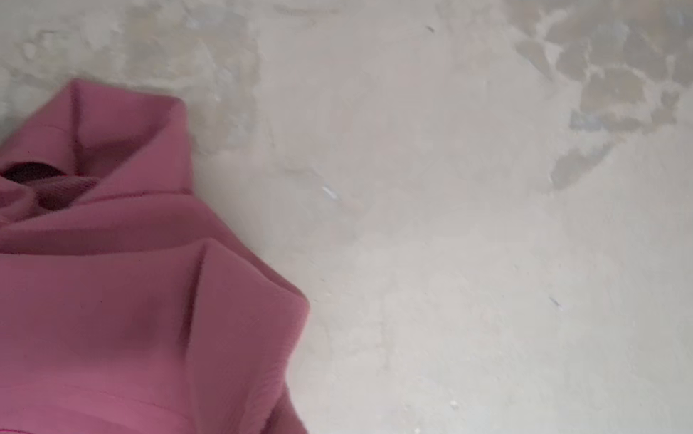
> The surface at <620, 318> is how far from the surface at <652, 342> in centimeters? Digits only.
1.7
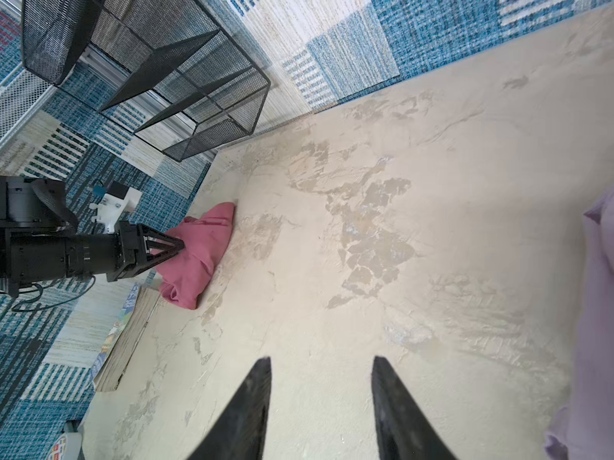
> The surface at <27, 168> is how far from the surface at <64, 329> in centimeters? Digits only.
34.5
